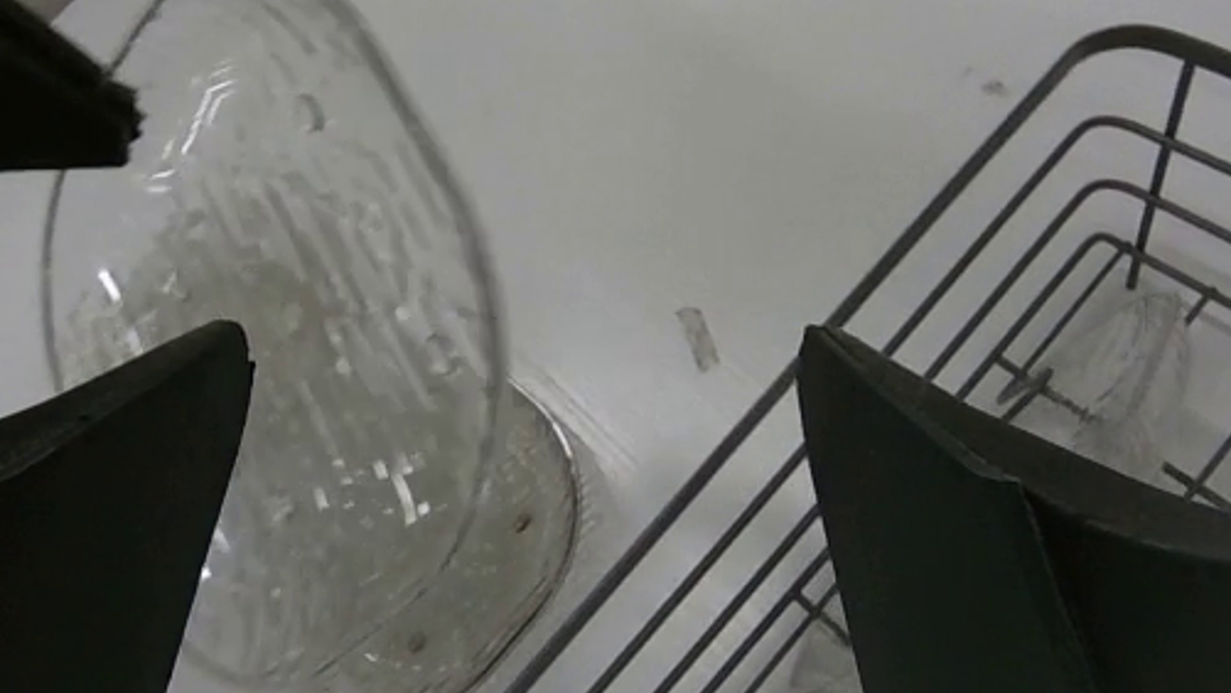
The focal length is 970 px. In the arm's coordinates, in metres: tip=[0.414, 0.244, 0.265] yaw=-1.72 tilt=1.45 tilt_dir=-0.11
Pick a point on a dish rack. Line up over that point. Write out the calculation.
Dish rack: at (1205, 124)
Going straight down, the gripper lands at: (768, 623)
Error right in the image ≈ 0.190 m
Error up in the image ≈ 0.170 m
Image right, in the arm's axes = (cos(yaw), sin(yaw)) = (cos(-1.72), sin(-1.72)) = (-0.149, -0.989)
Image up, in the arm's axes = (-sin(yaw), cos(yaw)) = (0.989, -0.149)
Move = error right × image right + error up × image up = 0.190 × (-0.149, -0.989) + 0.170 × (0.989, -0.149) = (0.140, -0.213) m
New position = tip + move = (0.414, 0.244) + (0.140, -0.213) = (0.554, 0.031) m
Distance to move = √(0.140² + (-0.213)²) = 0.255 m
Lined up before moving (within 0.02 m)? 0.255 ≥ 0.02, so no
